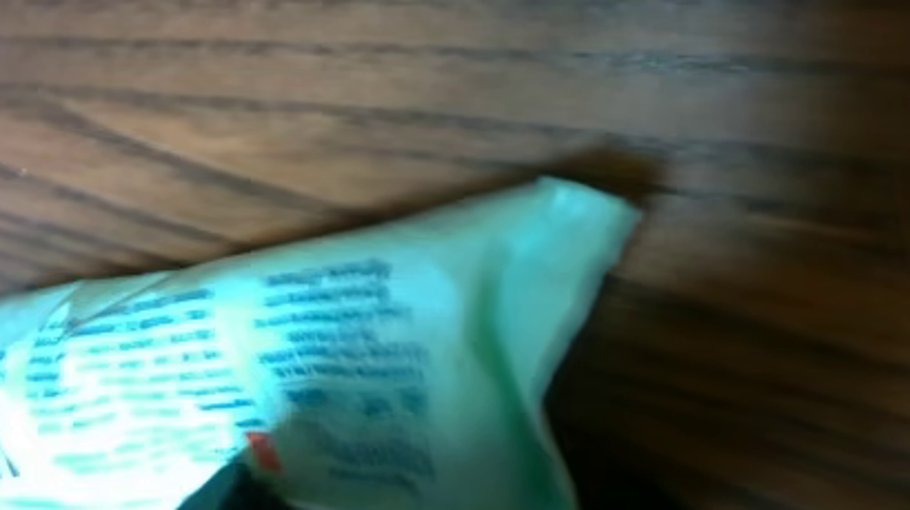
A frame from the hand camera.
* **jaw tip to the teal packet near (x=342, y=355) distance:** 2.8 cm
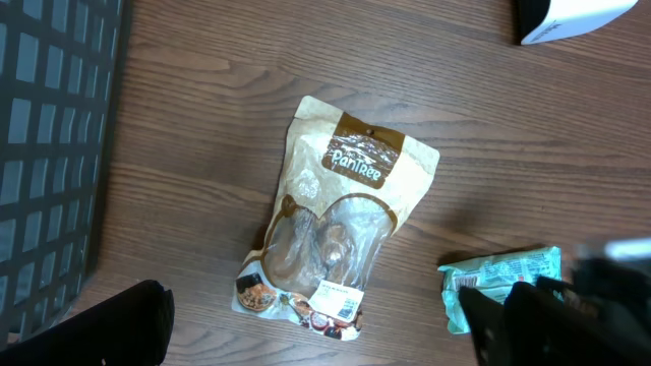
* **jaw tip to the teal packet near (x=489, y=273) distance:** 31.6 cm
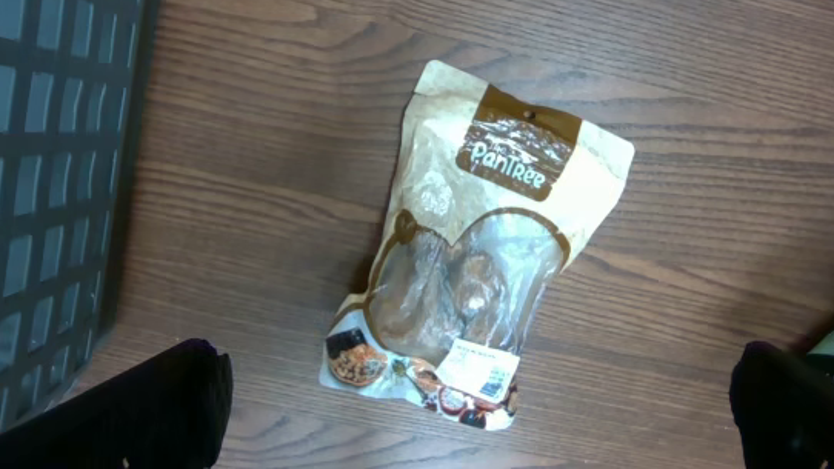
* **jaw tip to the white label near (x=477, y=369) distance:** 24.6 cm
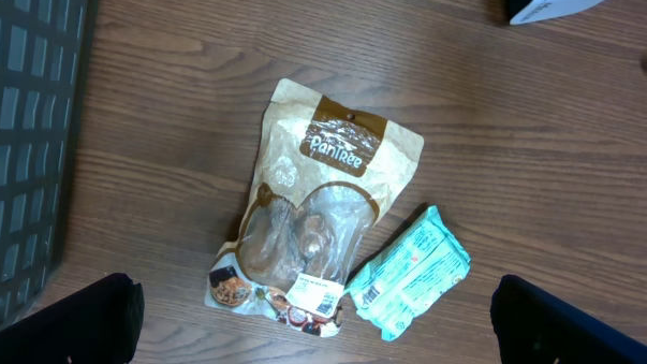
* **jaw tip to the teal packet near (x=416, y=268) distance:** 27.7 cm
